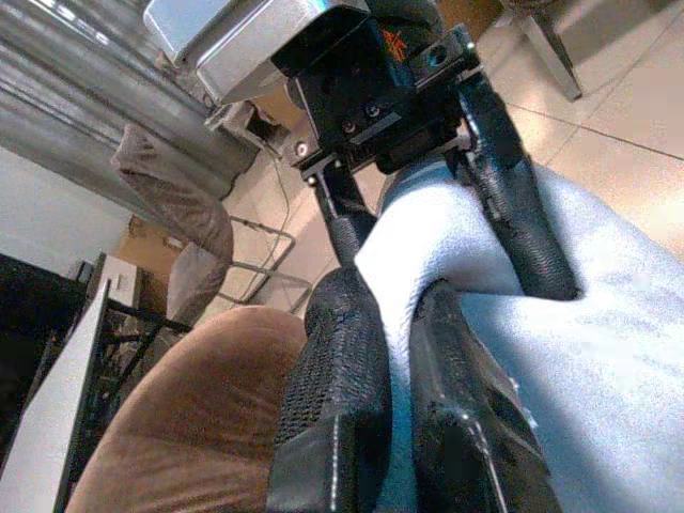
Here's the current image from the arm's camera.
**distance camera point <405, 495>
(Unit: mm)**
The camera is 64 millimeters from point <405, 495>.

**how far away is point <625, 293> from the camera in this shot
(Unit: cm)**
Roughly 11.2 centimeters.

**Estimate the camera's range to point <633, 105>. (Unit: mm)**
That's 1014 millimeters.

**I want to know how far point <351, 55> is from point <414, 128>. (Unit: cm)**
Around 3.2 centimeters.

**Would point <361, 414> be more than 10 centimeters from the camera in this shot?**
No.

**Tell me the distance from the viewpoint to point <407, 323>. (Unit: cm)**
Around 7.6 centimeters.

